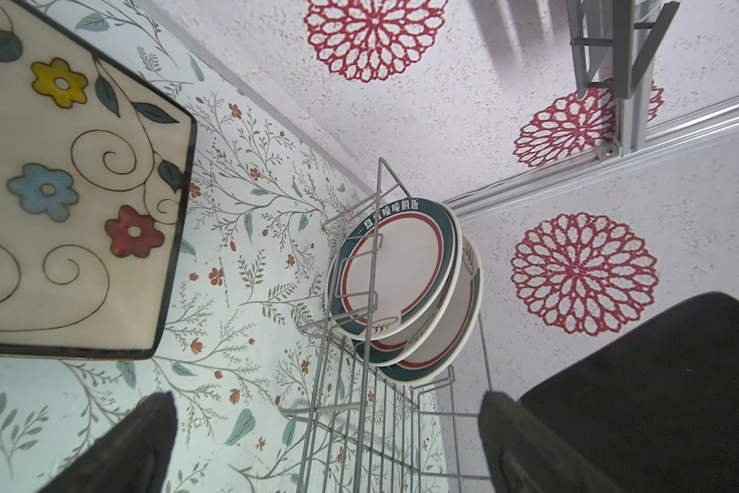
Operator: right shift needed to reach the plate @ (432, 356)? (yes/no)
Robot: yes
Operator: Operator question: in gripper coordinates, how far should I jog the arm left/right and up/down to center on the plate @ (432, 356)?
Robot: 12.1 cm right / 20.5 cm down
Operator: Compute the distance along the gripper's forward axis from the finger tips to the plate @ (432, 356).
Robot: 20.6 cm
